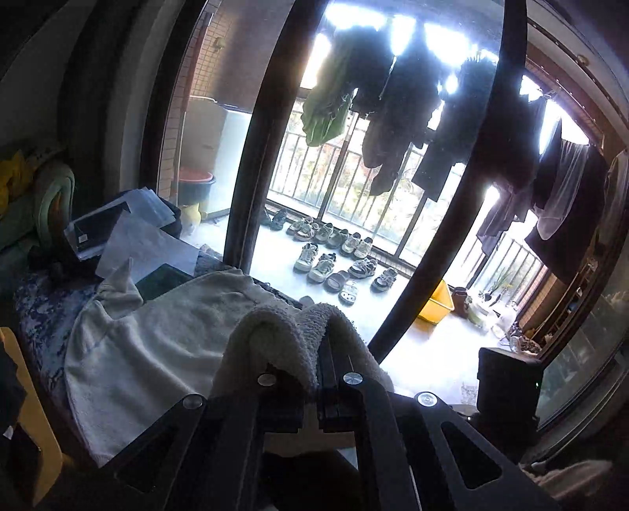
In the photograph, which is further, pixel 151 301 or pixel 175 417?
pixel 151 301

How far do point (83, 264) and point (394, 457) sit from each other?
34.82 inches

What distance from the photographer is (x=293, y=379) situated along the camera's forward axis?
79mm

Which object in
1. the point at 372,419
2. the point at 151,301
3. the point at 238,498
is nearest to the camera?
the point at 238,498

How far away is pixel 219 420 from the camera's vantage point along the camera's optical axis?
6.1 cm

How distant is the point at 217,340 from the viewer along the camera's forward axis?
594 millimetres

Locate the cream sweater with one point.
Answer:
[164, 338]

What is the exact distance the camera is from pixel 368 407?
6.3cm

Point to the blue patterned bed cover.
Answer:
(35,309)

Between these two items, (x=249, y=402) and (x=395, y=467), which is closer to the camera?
(x=395, y=467)

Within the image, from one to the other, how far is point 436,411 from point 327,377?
3.4cm

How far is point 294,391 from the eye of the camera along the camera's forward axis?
0.245 feet

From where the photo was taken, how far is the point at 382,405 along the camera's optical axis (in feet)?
0.211

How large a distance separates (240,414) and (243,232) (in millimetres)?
789

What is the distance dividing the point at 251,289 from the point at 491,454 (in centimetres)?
76.2

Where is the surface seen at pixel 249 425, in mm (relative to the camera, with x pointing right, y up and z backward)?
(-16, -37, -57)

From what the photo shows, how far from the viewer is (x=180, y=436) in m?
0.051

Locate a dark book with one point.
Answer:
(160, 279)

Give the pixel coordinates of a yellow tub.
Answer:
(437, 303)

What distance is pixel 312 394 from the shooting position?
7.5cm

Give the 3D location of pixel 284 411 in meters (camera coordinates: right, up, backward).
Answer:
(-0.009, -0.038, -0.067)
